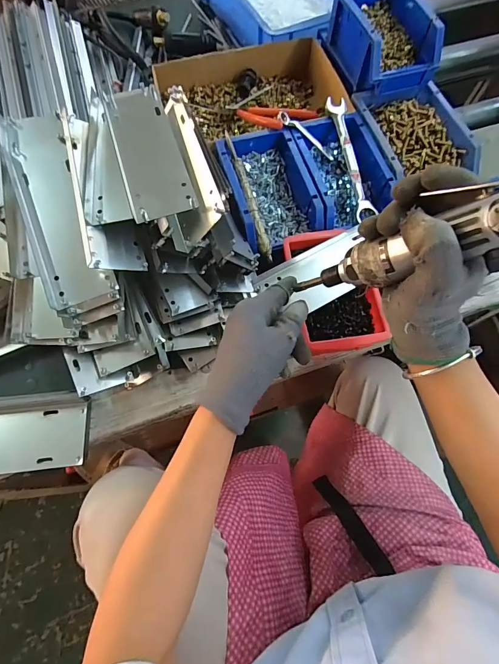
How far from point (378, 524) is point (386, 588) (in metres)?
0.14

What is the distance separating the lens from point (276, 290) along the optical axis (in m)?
0.35

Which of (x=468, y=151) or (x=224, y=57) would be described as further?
(x=224, y=57)

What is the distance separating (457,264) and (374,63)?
37.5 cm

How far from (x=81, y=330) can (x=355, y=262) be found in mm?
282

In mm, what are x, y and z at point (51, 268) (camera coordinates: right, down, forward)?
(-197, -64, 356)

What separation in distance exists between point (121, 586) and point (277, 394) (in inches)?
21.55

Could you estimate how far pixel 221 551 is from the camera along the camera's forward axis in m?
0.40

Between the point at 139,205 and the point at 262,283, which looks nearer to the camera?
the point at 139,205

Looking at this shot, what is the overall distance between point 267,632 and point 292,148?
1.826ft

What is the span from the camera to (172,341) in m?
0.42

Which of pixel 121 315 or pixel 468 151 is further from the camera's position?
pixel 468 151

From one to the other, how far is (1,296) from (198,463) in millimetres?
302

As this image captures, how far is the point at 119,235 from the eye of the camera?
373mm

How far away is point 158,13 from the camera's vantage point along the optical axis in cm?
59.1

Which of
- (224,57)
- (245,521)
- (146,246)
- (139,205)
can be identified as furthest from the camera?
(224,57)

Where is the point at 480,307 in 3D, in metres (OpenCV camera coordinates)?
(0.300, -0.033, 0.474)

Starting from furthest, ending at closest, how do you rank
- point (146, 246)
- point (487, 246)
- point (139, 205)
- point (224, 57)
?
point (224, 57) → point (146, 246) → point (139, 205) → point (487, 246)

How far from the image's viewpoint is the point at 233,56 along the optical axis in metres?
0.54

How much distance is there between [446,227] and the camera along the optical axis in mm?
229

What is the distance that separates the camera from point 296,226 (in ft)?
1.55

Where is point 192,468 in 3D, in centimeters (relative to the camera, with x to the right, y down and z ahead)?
(-4.7, 11.0, 29.8)

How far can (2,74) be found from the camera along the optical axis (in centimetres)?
48.2
